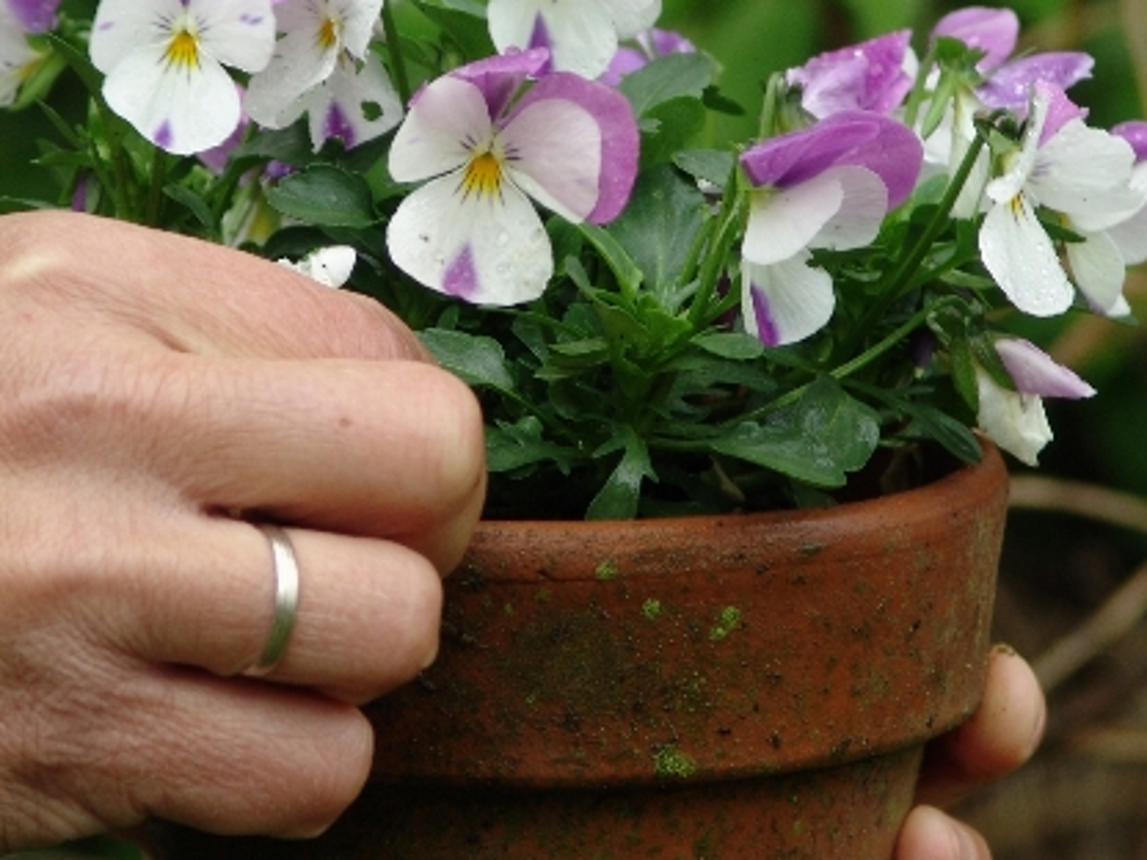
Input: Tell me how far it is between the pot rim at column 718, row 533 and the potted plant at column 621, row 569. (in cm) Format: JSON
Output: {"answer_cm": 1.5}
